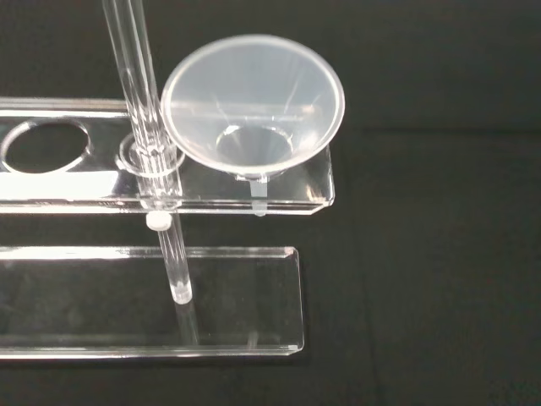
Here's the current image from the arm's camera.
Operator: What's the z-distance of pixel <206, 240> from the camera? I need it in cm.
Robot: Close to 47.1cm.
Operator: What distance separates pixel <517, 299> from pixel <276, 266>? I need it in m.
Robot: Roughly 0.212m in a straight line.
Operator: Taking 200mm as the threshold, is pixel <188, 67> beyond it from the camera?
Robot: yep
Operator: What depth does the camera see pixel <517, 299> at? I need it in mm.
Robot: Depth: 455mm.
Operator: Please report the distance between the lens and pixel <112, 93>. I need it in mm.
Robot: Looks like 581mm.
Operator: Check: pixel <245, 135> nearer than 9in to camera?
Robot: nope
